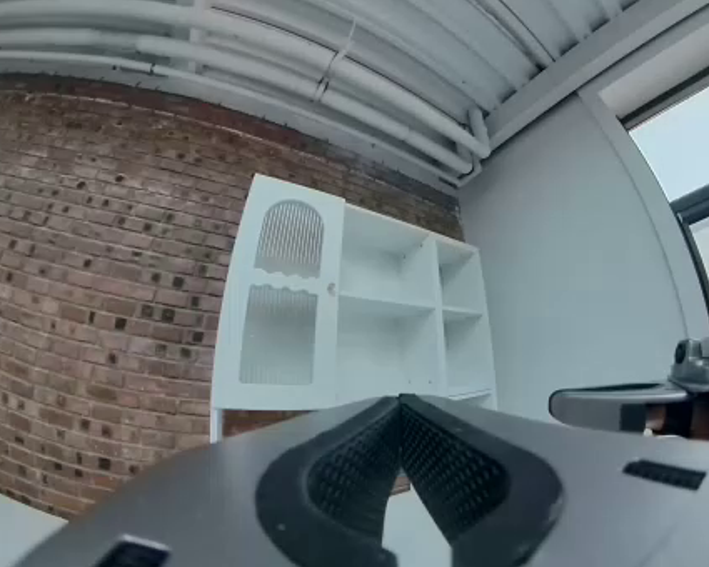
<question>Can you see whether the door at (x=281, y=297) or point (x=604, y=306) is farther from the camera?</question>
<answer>Point (x=604, y=306)</answer>
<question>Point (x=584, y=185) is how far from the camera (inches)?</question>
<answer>Approximately 34.3 in</answer>
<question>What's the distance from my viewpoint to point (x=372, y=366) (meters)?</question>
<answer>Approximately 0.955 m</answer>
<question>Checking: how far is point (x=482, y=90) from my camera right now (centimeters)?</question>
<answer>Approximately 116.6 cm</answer>
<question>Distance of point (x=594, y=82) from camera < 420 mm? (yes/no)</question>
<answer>No</answer>
